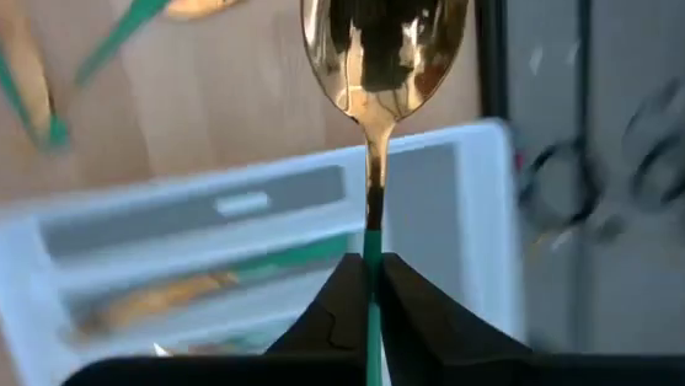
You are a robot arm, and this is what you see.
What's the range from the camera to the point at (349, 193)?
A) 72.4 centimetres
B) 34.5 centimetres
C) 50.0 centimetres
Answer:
B
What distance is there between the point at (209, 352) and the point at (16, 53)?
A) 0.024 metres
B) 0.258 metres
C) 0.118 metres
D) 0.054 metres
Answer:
B
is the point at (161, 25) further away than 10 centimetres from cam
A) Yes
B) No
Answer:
A
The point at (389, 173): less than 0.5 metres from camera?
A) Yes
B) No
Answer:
A
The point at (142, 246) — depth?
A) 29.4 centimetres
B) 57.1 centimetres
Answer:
A
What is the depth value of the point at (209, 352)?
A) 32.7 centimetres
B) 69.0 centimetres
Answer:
A
